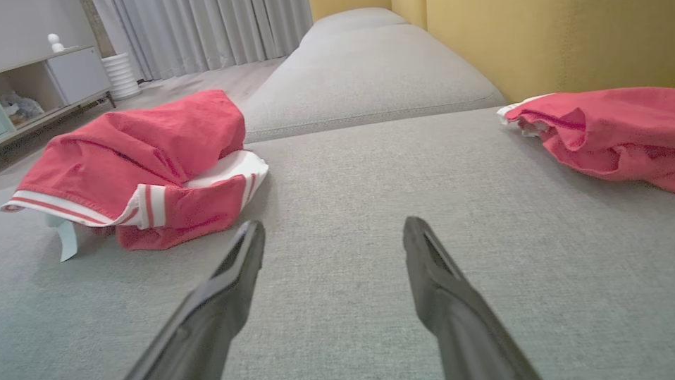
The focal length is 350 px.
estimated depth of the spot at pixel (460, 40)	39.9 inches.
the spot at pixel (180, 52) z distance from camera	144.3 inches.
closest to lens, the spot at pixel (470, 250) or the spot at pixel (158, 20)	The spot at pixel (470, 250).
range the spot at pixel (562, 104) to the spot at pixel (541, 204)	3.4 inches.
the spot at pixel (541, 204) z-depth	9.8 inches.
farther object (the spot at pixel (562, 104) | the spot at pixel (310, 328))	The spot at pixel (562, 104).
